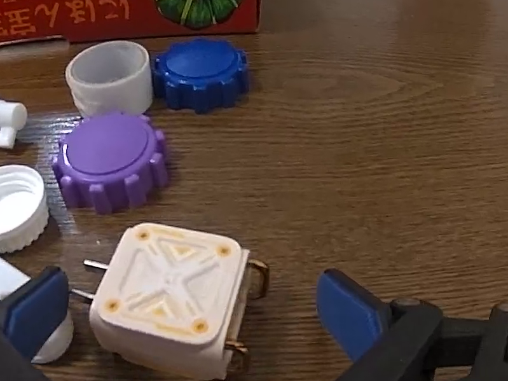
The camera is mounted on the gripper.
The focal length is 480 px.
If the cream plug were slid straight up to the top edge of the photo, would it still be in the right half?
no
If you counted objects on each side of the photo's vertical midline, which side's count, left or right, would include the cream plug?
left
